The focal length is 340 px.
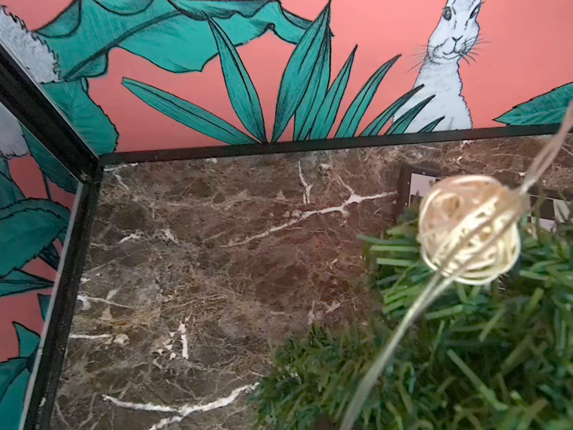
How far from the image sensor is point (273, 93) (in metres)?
0.495

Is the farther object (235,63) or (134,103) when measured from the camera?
(134,103)

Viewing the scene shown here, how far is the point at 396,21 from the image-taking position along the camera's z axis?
41.5 centimetres

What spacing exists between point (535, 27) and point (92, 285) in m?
0.639

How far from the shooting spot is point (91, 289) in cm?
45.7

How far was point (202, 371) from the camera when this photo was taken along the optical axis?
1.292 ft

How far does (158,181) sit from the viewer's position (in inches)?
20.75

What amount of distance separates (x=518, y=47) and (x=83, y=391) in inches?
26.04

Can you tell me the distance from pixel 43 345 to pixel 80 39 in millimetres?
350

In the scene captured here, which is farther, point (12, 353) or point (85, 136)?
point (85, 136)

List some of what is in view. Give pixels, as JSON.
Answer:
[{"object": "cream ball", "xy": [470, 230]}]

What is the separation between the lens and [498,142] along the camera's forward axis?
506 millimetres

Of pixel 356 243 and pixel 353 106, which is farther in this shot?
pixel 353 106

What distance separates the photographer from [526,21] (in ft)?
1.347

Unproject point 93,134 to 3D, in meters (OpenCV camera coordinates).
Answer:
(-0.272, -0.106, 0.553)

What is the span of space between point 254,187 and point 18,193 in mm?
282

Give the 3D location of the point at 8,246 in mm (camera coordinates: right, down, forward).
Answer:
(-316, 36, 451)

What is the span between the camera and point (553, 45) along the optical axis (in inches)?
17.17
